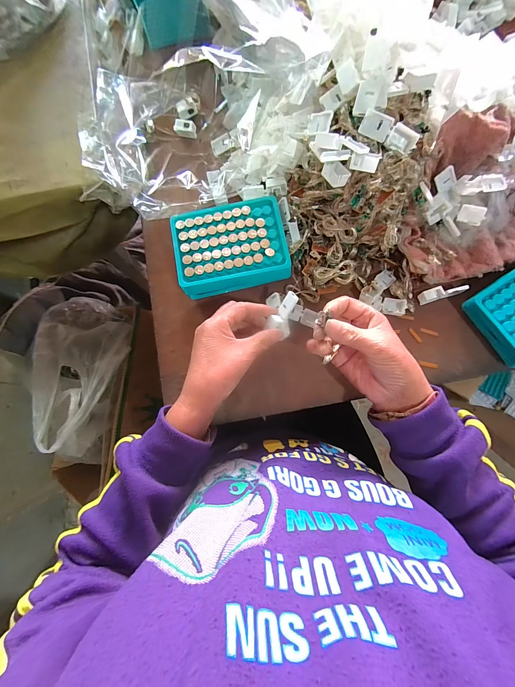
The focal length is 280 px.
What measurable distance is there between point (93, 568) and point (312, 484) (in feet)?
0.650

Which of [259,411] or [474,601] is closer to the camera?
[474,601]

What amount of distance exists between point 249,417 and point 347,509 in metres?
0.143

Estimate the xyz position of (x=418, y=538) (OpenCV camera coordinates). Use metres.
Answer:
(0.117, 0.142, 0.201)

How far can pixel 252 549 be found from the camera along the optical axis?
175mm

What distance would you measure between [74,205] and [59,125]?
0.105m

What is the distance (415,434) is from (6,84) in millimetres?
662

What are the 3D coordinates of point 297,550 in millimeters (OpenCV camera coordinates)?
(27, 140, 187)

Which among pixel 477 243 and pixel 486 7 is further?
pixel 486 7

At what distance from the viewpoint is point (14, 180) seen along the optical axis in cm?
34.5

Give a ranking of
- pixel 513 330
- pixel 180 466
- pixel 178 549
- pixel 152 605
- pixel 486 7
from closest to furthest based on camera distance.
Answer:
1. pixel 152 605
2. pixel 178 549
3. pixel 180 466
4. pixel 513 330
5. pixel 486 7

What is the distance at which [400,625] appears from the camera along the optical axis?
0.149 meters

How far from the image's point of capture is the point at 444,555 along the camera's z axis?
0.623 ft

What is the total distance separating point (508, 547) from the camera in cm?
24.6

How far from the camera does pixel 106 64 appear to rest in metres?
0.409

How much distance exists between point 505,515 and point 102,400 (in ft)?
1.918

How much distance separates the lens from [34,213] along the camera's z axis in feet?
1.135

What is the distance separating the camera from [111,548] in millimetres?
236

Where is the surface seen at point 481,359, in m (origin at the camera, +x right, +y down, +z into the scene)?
(0.276, 0.020, 0.339)

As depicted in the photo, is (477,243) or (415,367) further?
(477,243)

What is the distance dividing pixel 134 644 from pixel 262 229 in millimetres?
351

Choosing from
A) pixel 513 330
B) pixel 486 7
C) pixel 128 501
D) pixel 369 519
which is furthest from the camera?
pixel 486 7

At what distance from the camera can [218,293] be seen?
35.3 cm
